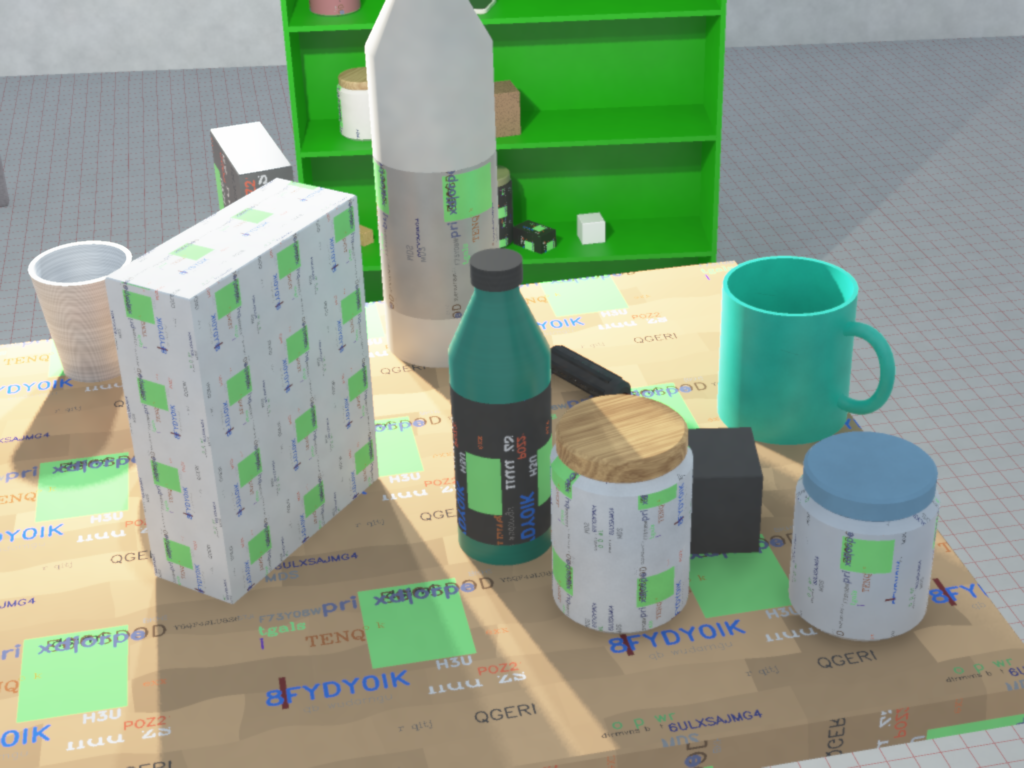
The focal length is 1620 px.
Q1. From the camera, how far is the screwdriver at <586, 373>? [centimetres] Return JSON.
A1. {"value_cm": 114.9}

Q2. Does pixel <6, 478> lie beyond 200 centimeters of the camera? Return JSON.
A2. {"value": false}

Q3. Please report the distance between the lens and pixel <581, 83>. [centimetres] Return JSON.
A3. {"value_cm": 288.0}

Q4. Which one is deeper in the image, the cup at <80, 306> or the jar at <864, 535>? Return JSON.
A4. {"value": "cup"}

